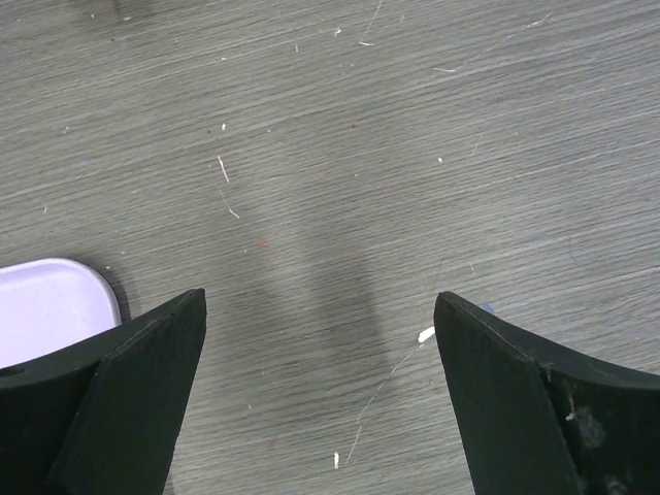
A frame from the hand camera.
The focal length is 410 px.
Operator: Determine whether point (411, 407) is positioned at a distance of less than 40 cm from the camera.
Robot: yes
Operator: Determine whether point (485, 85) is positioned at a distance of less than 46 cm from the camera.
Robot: yes
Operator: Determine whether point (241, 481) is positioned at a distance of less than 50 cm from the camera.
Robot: yes
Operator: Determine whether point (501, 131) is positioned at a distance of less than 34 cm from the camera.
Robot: yes
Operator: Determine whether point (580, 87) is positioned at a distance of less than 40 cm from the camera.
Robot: yes
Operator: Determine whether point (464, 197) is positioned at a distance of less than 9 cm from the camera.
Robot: no
